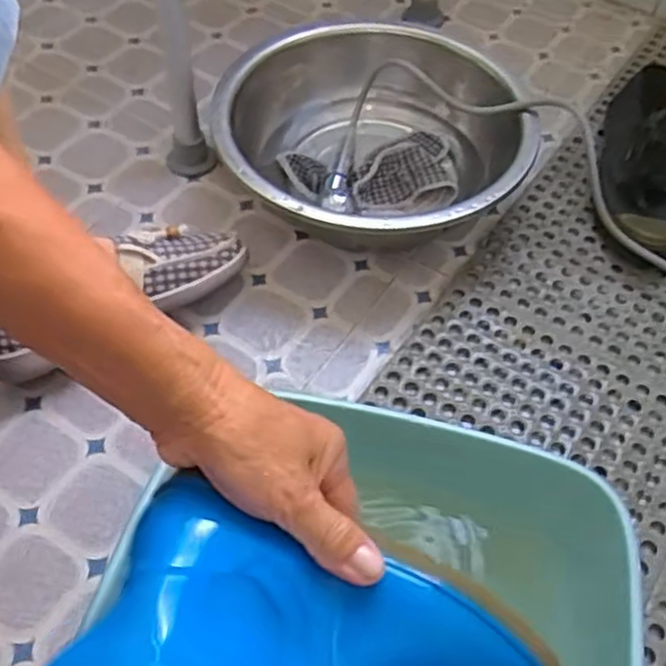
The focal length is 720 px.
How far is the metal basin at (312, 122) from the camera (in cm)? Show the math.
Endpoints: (209, 138), (542, 138)
Physical span ≈ 35.1 cm
Span in the image = 542 - 209 = 333 px
Distance from the camera = focal length × physical span / span in the image = 720 × 35.1 / 333 = 75.9 cm
